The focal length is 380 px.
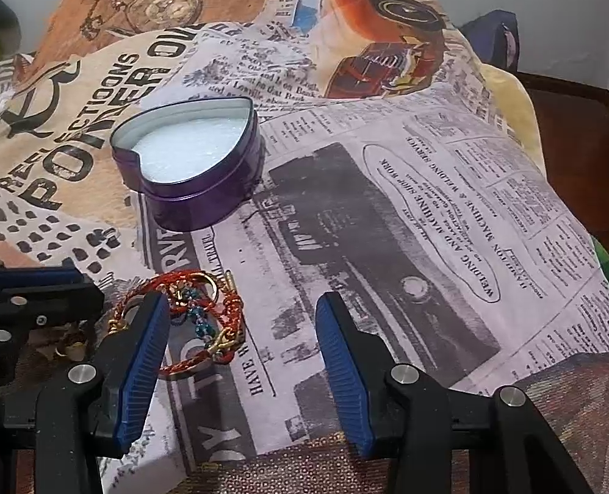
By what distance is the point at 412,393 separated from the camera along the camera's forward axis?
7.8cm

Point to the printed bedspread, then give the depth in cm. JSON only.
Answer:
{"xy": [403, 196], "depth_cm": 21.9}

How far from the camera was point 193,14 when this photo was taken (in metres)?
0.505

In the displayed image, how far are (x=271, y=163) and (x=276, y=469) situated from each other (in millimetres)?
188

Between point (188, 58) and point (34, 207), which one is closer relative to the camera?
point (34, 207)

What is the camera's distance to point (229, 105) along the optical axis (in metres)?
0.249

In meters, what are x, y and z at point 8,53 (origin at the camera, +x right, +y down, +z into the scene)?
(-1.387, -0.916, 1.206)

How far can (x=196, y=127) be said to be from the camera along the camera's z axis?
0.788 ft

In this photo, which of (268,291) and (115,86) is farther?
(115,86)

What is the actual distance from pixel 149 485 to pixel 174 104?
0.240 m

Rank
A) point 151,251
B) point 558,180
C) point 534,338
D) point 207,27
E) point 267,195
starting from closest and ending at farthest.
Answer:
1. point 534,338
2. point 151,251
3. point 267,195
4. point 207,27
5. point 558,180

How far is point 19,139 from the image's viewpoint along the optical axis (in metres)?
0.248

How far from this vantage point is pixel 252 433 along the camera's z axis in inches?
5.19

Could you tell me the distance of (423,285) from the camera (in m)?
0.178

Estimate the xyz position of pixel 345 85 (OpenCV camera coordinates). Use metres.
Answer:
(0.043, -0.153, 0.339)

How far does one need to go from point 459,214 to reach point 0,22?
1884 mm

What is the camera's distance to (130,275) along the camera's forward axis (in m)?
0.186

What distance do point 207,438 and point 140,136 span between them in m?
0.197
